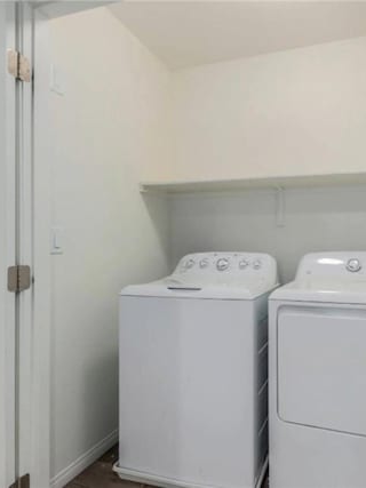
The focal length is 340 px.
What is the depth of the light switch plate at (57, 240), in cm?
154.9
